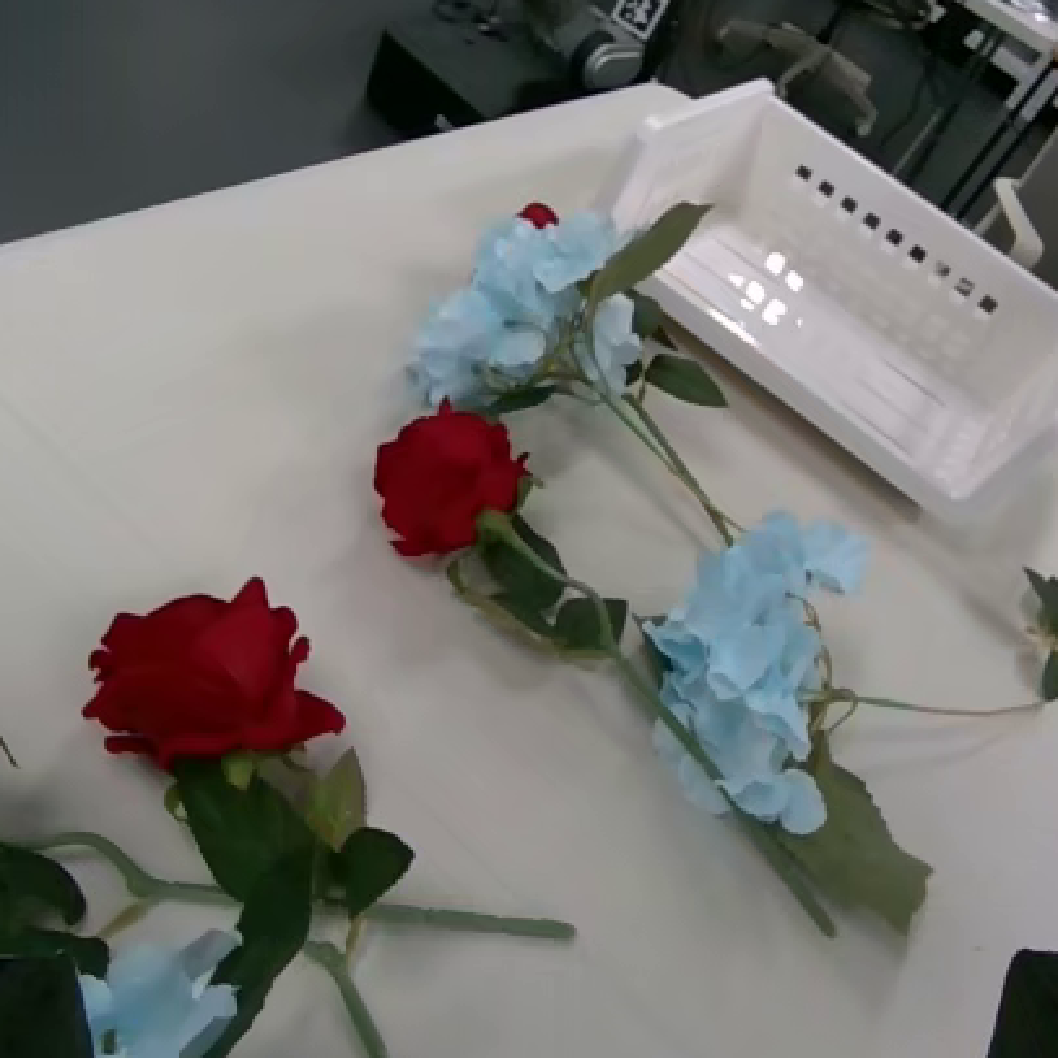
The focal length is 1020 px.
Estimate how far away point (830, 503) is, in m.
0.713
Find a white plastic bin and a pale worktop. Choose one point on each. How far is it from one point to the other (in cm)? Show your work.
White plastic bin: pixel (851, 310), depth ≈ 92.5 cm
Pale worktop: pixel (165, 404), depth ≈ 52.7 cm
Difference in the image plane ≈ 48.7 cm
Depth difference = 92.5 - 52.7 = 39.8 cm
Total distance = sqrt(difference in the image plane^2 + depth difference^2) = sqrt(48.7^2 + 39.8^2) = 62.9 cm
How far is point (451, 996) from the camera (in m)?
0.383
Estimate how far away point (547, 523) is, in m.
0.583
